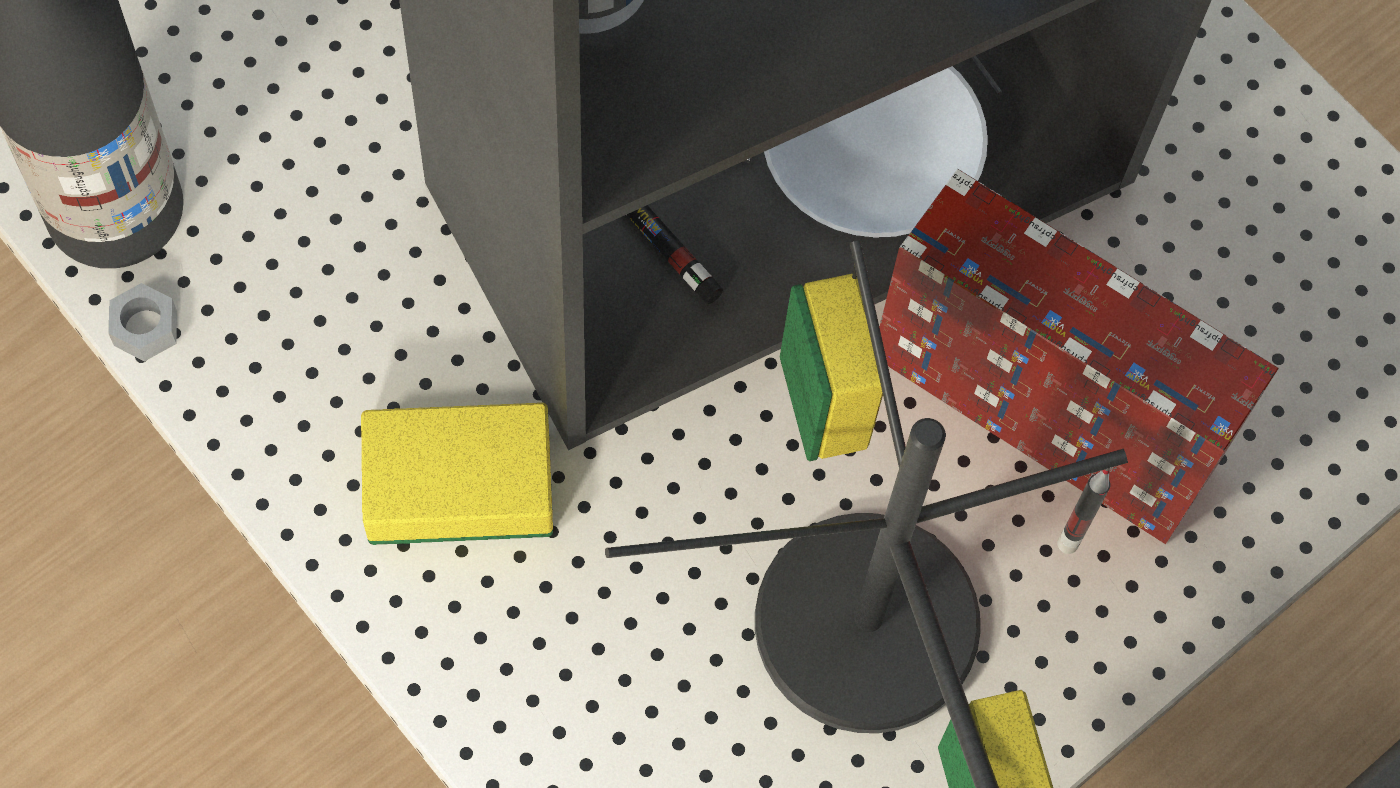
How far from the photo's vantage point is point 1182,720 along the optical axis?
2.204m

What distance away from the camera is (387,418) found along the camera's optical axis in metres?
1.574

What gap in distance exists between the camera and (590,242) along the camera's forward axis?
1654 mm

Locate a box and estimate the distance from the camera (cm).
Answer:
(1065,353), 147.4 cm

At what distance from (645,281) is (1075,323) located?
0.978 feet

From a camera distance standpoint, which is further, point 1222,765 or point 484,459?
point 1222,765

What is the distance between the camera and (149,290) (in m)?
1.622

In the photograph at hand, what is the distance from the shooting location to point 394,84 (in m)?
1.704

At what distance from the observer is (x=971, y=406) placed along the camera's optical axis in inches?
63.51

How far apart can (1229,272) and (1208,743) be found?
0.647 metres

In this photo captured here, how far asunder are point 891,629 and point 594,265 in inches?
11.72

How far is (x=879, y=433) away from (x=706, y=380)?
112 mm

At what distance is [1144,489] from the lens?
1558 mm

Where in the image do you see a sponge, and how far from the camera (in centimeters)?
(830, 367), 135.5 centimeters

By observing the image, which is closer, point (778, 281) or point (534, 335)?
point (534, 335)

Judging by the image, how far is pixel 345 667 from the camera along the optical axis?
2.196 metres

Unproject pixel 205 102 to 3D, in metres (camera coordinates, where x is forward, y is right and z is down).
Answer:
(1.694, -0.320, -0.189)

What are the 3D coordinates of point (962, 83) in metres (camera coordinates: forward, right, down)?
(1.670, 0.167, -0.198)
